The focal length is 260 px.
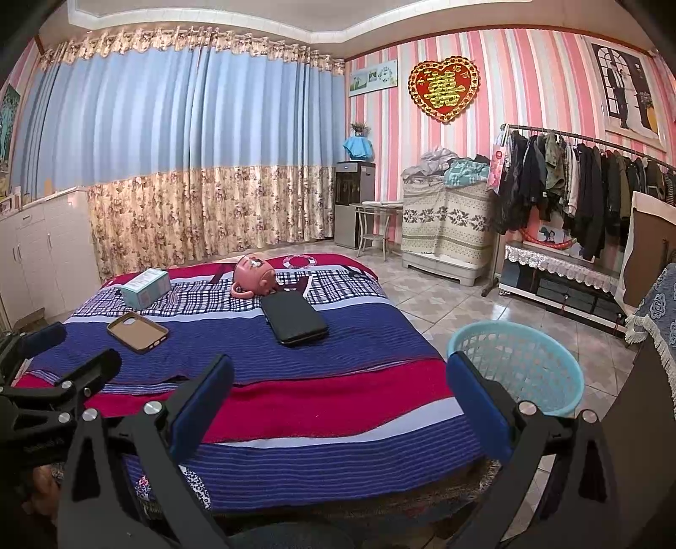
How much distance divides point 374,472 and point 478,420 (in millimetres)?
173

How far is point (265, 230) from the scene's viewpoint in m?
2.801

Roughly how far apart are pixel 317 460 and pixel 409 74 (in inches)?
127.63

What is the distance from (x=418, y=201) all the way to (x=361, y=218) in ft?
2.999

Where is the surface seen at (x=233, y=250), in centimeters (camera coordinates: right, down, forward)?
(-112.7, -28.4, 261.5)

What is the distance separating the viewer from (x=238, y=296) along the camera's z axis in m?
0.493

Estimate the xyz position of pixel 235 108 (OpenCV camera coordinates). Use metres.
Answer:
(-1.057, -1.721, 2.099)

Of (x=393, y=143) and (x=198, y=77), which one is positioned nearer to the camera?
(x=198, y=77)

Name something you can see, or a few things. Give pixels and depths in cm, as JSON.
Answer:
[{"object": "light blue basket", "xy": [518, 368], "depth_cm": 40.8}]

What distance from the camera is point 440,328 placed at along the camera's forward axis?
4.459 feet

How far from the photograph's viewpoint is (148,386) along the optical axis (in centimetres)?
25.1

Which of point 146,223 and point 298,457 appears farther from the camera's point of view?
point 146,223

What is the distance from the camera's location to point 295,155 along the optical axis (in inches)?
107.10

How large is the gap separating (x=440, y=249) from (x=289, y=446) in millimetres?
2075

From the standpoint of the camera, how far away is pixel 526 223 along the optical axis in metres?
1.716

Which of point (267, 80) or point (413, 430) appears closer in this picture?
point (413, 430)

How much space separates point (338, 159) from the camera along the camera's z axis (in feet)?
10.102

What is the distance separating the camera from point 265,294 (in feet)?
1.726
